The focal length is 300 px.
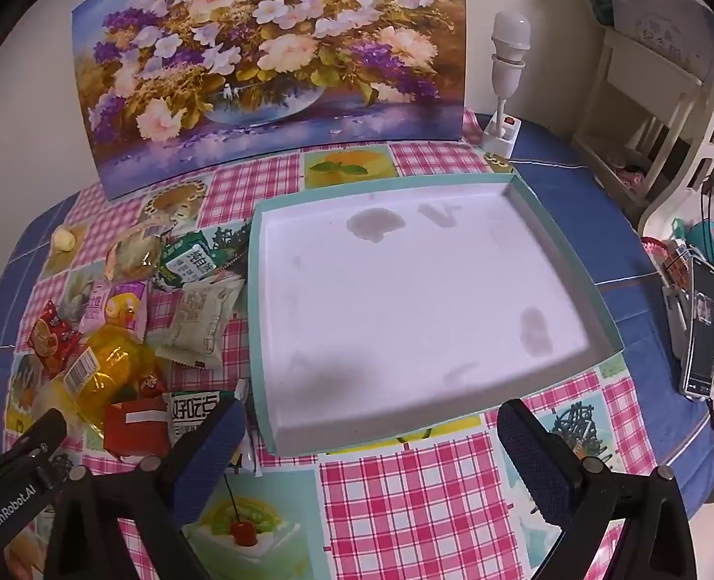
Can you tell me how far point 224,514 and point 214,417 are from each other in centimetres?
14.7

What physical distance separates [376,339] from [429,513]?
0.13 metres

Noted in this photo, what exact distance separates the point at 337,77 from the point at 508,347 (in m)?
0.38

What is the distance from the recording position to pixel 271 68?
0.31m

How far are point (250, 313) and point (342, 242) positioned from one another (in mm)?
114

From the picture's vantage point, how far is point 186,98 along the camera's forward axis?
310mm

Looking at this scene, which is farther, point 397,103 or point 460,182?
point 397,103

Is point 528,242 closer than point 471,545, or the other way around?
point 471,545

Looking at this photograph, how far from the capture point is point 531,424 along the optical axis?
7.4 centimetres

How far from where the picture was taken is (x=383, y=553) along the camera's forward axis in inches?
5.47

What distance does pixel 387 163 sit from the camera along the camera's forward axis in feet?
1.19

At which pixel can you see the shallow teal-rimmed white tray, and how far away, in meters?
(260, 307), 0.236 meters

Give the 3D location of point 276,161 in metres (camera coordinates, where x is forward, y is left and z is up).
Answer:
(0.376, 0.109, 0.176)

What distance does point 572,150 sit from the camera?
419mm

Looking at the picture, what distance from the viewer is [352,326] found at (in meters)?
0.23

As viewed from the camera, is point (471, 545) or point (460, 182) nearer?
point (471, 545)

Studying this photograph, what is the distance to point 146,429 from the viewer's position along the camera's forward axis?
16.8 cm

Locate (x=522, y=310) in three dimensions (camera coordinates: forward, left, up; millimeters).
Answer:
(237, -145, -16)
